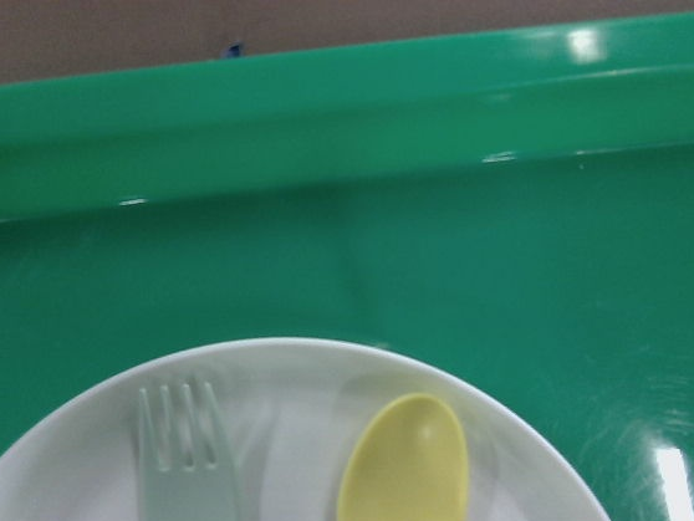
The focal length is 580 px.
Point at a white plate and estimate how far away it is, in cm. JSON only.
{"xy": [526, 496], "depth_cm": 15.3}
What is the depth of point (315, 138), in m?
0.142
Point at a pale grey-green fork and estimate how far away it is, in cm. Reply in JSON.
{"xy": [187, 496], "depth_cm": 15.1}
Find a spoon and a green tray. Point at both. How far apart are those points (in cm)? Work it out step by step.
Spoon: at (404, 491), depth ≈ 15.0 cm
Green tray: at (459, 250), depth ≈ 16.3 cm
Difference in the image plane ≈ 6.6 cm
Depth difference = 16.3 − 15.0 = 1.3 cm
Total distance = √(difference in the image plane² + depth difference²) = √(6.6² + 1.3²) = 6.7 cm
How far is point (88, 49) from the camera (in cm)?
16.1
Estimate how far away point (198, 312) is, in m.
0.160
